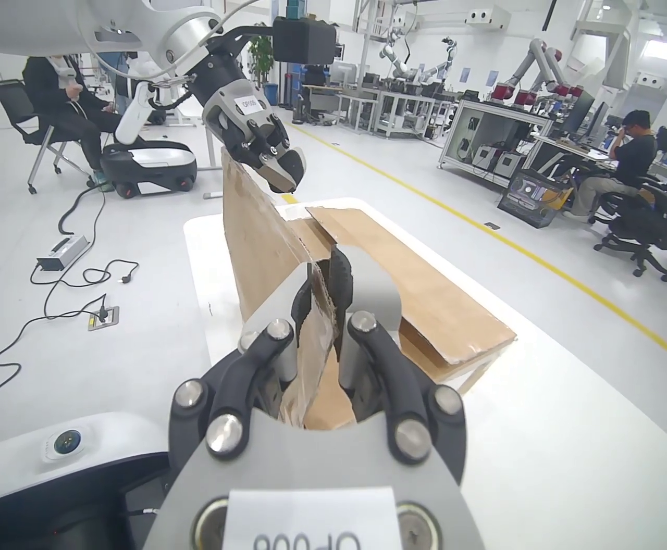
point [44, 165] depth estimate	222.4 cm.
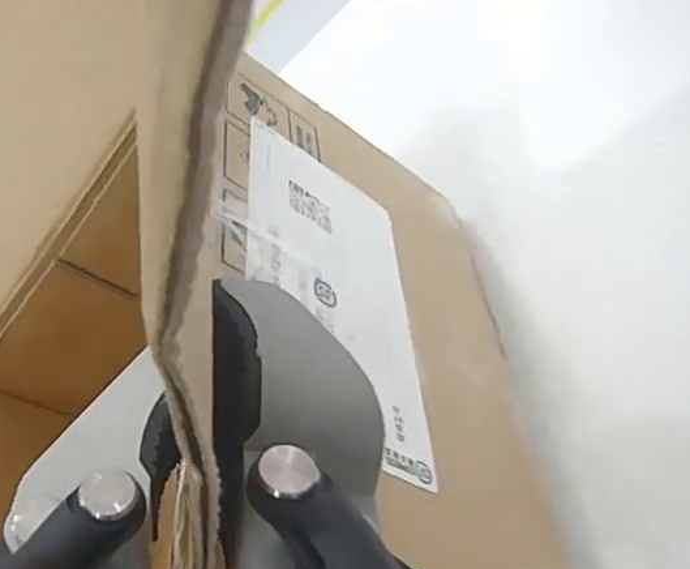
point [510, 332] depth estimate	29.7 cm.
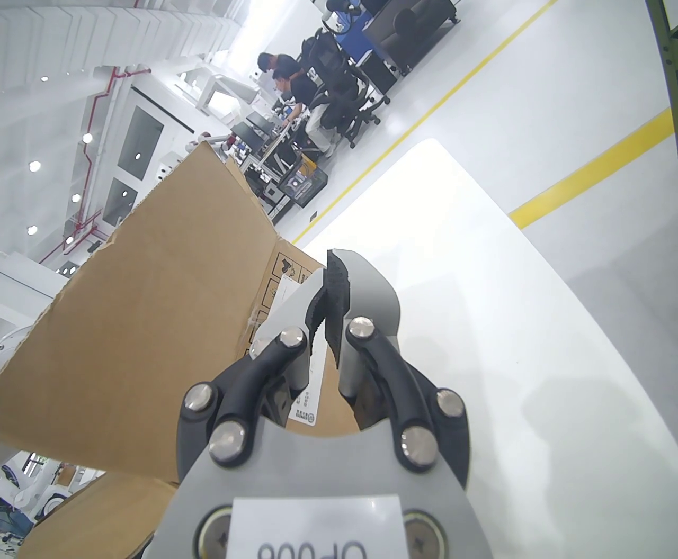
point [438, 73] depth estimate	177.9 cm.
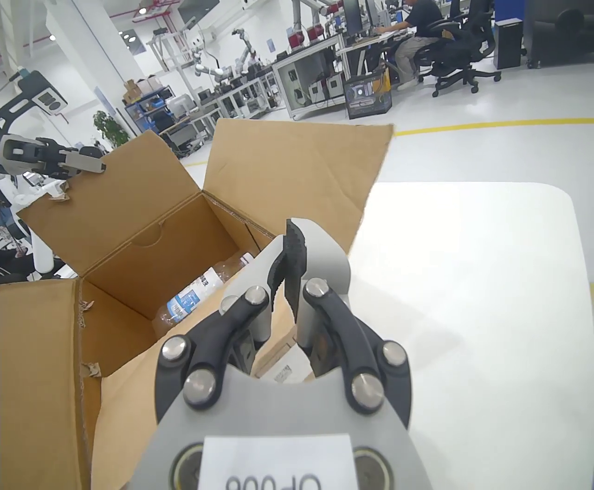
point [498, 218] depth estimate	33.5 cm.
